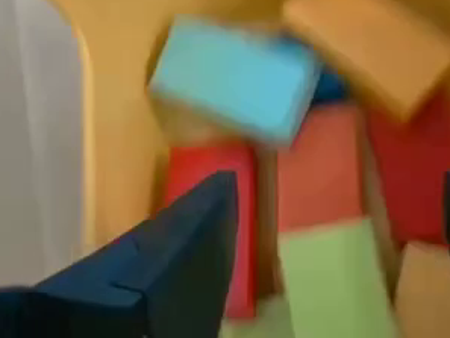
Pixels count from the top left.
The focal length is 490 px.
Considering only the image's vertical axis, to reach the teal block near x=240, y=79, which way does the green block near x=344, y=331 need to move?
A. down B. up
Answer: B.
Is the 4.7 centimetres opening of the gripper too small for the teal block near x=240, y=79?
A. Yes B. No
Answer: B.
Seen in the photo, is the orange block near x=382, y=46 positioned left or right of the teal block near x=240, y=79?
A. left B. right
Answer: B.
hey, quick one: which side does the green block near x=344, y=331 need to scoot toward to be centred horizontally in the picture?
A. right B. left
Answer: B.
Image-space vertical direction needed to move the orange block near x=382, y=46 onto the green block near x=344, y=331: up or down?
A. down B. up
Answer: A.
